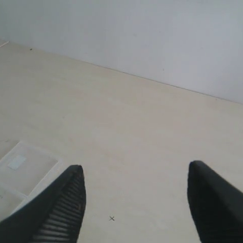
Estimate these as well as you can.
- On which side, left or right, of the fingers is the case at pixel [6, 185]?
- Hmm, left.
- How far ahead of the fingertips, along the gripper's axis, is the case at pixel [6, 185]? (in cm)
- Roughly 29.9 cm.
